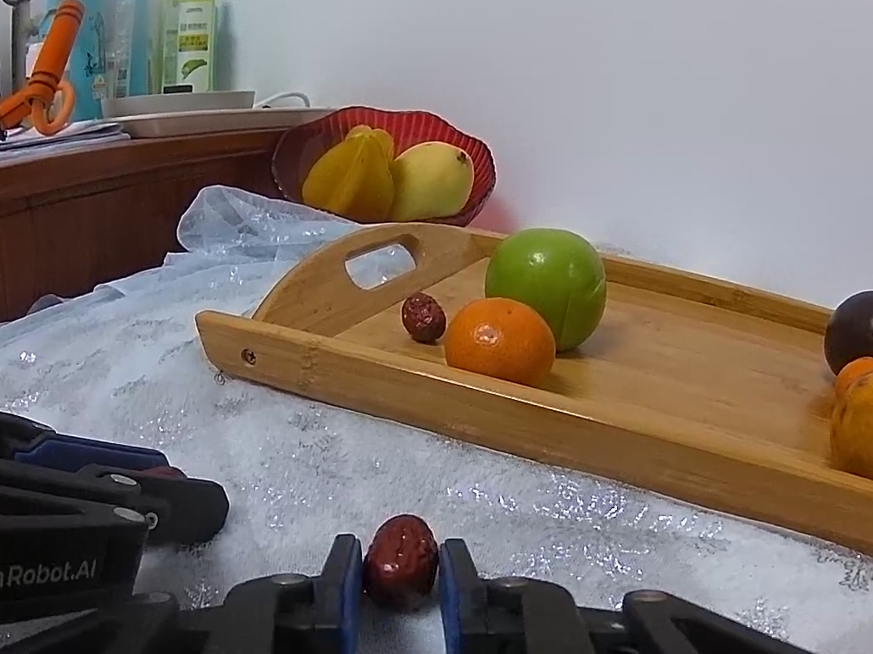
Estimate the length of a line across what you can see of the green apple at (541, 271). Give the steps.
True span ≈ 5.8 cm
Edge pixels: (502, 241), (601, 317)
Span in the image = sqrt((601 - 502)^2 + (317 - 241)^2) = 125 px
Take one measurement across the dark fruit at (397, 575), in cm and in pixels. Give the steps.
True span ≈ 2.4 cm
Edge pixels: (391, 610), (410, 514)
Span in the image = sqrt((410 - 391)^2 + (610 - 514)^2) = 98 px
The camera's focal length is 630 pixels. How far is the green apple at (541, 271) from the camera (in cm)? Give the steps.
Distance = focal length * true span / span in the image = 630 * 5.8 / 125 = 29.2 cm
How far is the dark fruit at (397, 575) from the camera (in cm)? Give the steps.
Distance = focal length * true span / span in the image = 630 * 2.4 / 98 = 15.4 cm
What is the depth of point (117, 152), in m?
0.441
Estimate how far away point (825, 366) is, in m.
0.303
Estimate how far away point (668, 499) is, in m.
0.194
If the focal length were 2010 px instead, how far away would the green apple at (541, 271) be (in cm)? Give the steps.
Distance = focal length * true span / span in the image = 2010 * 5.8 / 125 = 93.3 cm
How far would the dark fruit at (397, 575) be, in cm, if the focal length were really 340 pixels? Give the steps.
Distance = focal length * true span / span in the image = 340 * 2.4 / 98 = 8.3 cm
